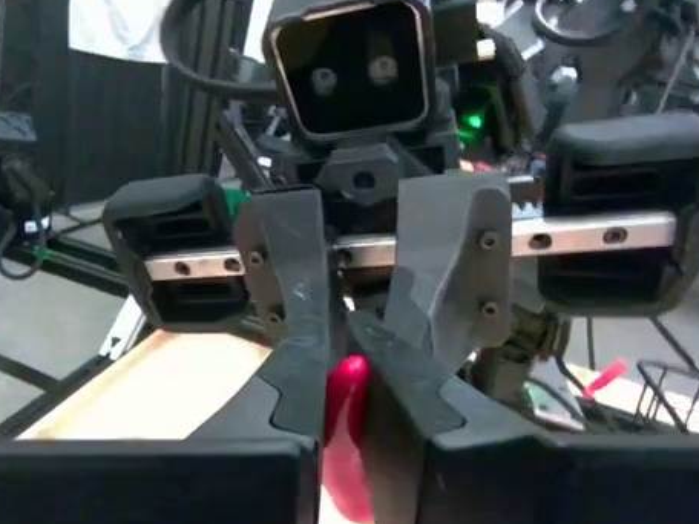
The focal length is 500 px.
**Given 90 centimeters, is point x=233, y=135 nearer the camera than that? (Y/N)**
Y

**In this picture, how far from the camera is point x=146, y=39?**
310.5 centimeters

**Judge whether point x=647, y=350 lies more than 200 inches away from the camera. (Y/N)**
N

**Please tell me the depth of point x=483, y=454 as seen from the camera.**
5.2 centimeters

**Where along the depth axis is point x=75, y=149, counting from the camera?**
287.2 centimeters

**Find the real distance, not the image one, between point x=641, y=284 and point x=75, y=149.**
330.5 centimeters

